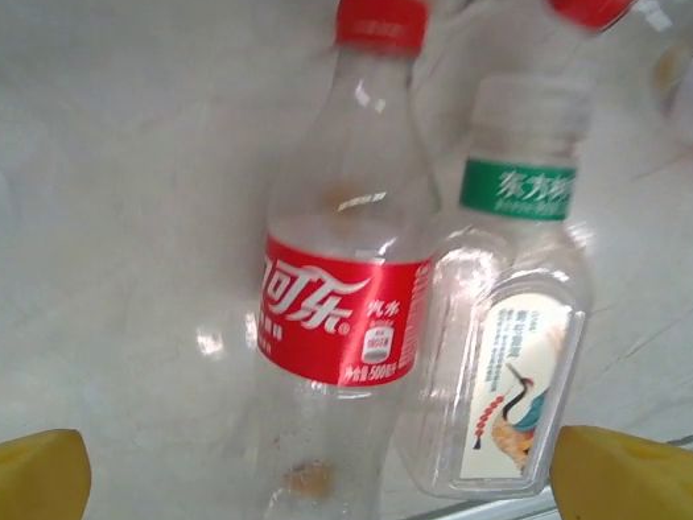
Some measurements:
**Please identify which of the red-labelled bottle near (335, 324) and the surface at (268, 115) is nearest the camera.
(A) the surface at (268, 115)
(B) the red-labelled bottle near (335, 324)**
B

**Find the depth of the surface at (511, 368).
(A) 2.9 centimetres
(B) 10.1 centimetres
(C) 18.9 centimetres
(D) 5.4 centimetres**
C

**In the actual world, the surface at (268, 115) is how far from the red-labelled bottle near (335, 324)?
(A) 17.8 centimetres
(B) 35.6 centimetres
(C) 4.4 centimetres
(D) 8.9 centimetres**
D

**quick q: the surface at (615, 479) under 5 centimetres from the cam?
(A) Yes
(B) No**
B

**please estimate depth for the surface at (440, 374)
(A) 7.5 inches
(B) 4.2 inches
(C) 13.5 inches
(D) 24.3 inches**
A

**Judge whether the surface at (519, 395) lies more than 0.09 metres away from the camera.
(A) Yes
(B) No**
A

